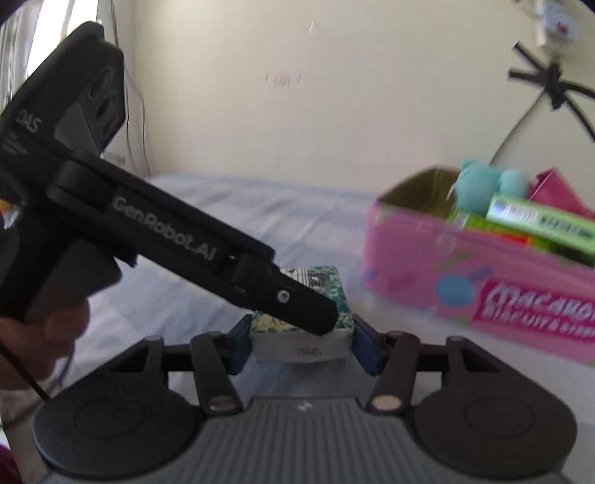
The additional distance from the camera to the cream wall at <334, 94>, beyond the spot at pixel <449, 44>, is 13.3cm.
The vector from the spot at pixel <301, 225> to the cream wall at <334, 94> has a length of 27.2cm.
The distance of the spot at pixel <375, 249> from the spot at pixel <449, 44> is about 38.6cm.
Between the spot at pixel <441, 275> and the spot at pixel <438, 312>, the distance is 3.2cm.
